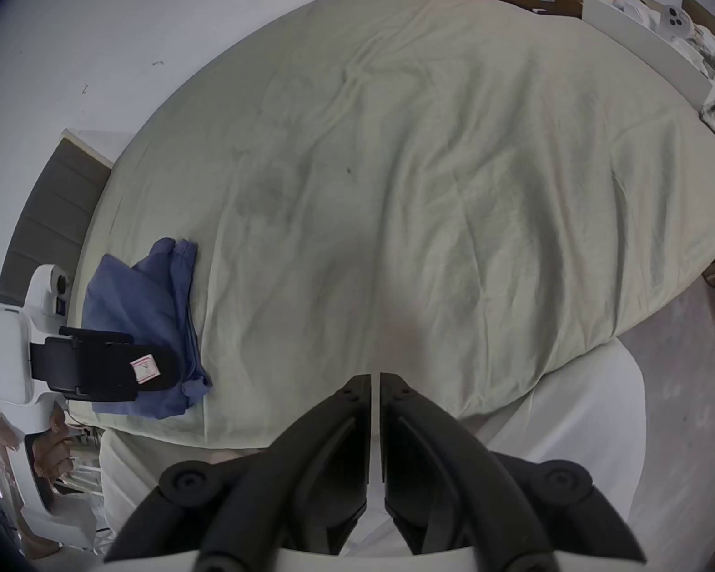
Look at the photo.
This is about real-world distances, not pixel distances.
Compute the norm of the vector from pixel (405, 58) to pixel (525, 200).
about 23.3 cm

What distance is pixel (478, 217) from the camera at?
about 14.8 cm

What depth does the camera see pixel (405, 58) at?
about 22.0 cm

Can you tell if pixel (525, 200) is more than 30 cm away from the camera? Reply YES or NO.
NO

